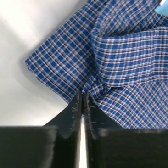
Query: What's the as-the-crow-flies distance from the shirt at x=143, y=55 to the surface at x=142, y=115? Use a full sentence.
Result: The shirt at x=143, y=55 and the surface at x=142, y=115 sit about 6.3 centimeters from each other.
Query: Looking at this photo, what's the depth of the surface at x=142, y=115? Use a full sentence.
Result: Seen from the camera, the surface at x=142, y=115 lies at a depth of 18.5 centimeters.
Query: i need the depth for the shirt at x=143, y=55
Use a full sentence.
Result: The range from the camera to the shirt at x=143, y=55 is 16.4 centimeters.
